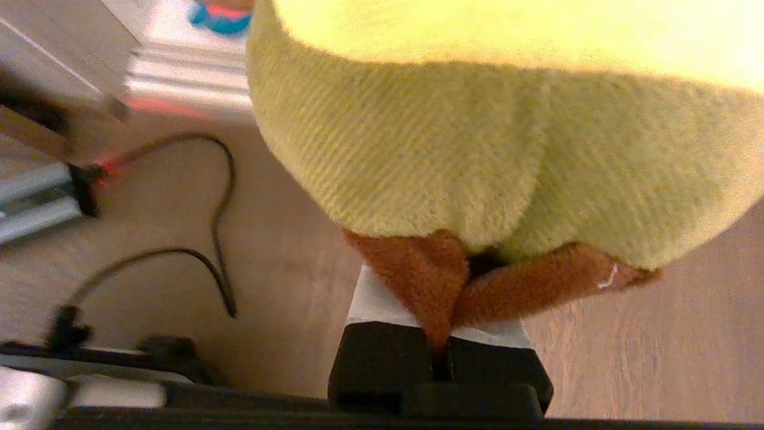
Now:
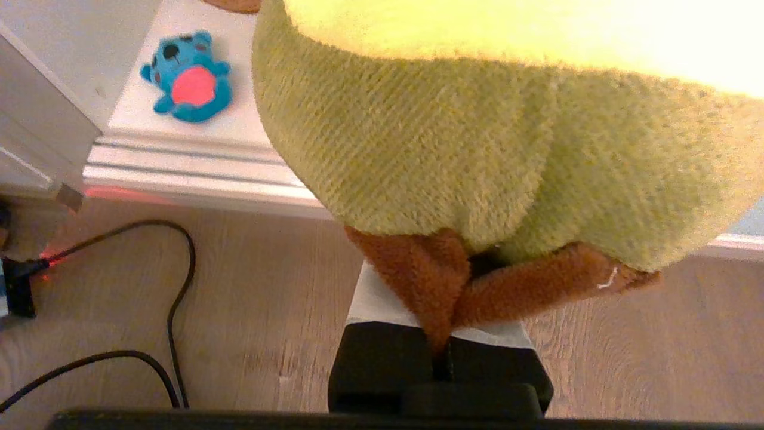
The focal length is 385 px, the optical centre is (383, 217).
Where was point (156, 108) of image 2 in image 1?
[191, 19]
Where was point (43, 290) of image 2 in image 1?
[102, 194]
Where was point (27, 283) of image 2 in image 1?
[87, 187]
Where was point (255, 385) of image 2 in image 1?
[290, 286]
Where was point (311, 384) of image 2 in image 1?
[340, 290]
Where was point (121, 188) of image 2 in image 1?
[163, 101]
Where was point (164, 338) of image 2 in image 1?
[209, 241]
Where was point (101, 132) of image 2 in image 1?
[139, 43]
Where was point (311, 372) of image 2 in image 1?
[340, 279]
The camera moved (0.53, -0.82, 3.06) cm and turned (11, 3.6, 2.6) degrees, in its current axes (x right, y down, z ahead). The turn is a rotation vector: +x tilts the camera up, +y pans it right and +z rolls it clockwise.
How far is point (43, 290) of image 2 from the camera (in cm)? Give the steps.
Match in image 1: (102, 194)
Lens distortion: small
With the camera's turn undone = (102, 194) rotated by (-11, -3.6, -2.6) degrees = (61, 283)
Disparity in x = 61 - 43 = 18 px
Pixels from centre = 61 - 383 = -322 px
Depth = (focal length * move right - pixels from centre * move ahead) / disparity = (385 * 0.53 - (-322) * 3.06) / 18 = (204.05 - (-985.32)) / 18 = 1189.37 / 18 = 66.1 cm
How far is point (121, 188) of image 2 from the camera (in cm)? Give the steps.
Match in image 1: (163, 101)
Lens distortion: small
With the camera's turn undone = (163, 101) rotated by (-11, -3.6, -2.6) degrees = (135, 186)
Disparity in x = 135 - 121 = 14 px
Pixels from centre = 135 - 383 = -248 px
Depth = (focal length * move right - pixels from centre * move ahead) / disparity = (385 * 0.53 - (-248) * 3.06) / 14 = (204.05 - (-758.88)) / 14 = 962.93 / 14 = 68.8 cm
